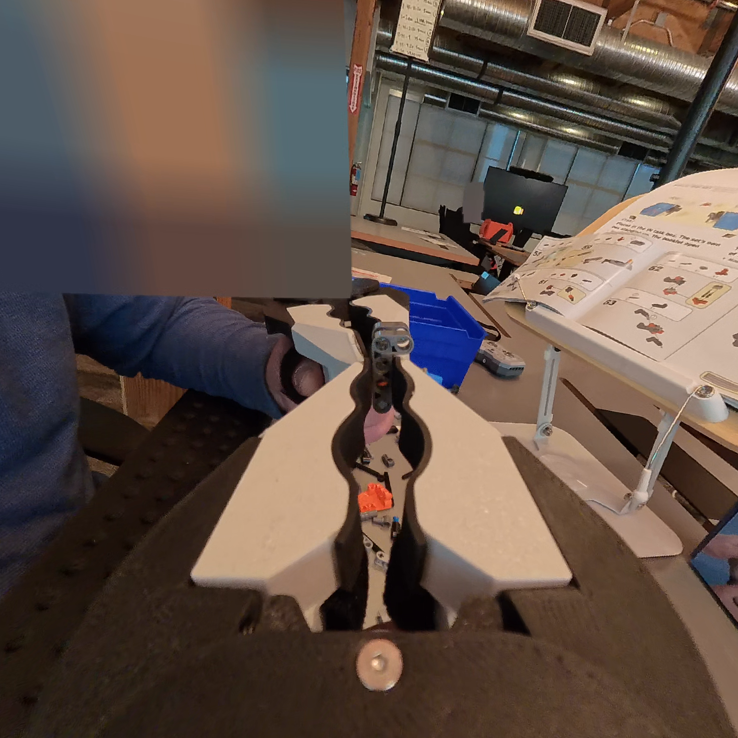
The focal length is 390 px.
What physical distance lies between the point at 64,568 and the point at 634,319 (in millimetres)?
473

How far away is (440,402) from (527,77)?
20.595ft

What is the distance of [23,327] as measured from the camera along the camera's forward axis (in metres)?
0.257

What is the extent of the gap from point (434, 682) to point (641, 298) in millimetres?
417

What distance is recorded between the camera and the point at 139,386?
0.821 metres

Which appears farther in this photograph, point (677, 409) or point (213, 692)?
point (677, 409)

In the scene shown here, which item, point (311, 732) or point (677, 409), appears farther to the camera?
point (677, 409)

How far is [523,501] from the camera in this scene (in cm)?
7.4

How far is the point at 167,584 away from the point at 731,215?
21.34 inches

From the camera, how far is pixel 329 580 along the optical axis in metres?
0.068

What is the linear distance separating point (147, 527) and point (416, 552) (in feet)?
0.869

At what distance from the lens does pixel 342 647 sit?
1.90 inches

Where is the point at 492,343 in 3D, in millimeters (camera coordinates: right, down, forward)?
(246, -45, 756)

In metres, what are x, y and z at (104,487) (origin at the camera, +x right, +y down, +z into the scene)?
(-0.198, 0.092, 0.292)

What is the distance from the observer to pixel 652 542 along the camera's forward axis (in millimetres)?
366

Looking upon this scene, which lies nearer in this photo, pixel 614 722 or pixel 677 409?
pixel 614 722

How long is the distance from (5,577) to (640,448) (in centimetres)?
70.4

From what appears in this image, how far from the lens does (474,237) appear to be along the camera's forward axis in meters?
4.922

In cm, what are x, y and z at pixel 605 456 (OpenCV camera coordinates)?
(32.7, 12.4, 50.9)

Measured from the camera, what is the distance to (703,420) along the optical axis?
0.909 feet

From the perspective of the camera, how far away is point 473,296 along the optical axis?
1.471 m
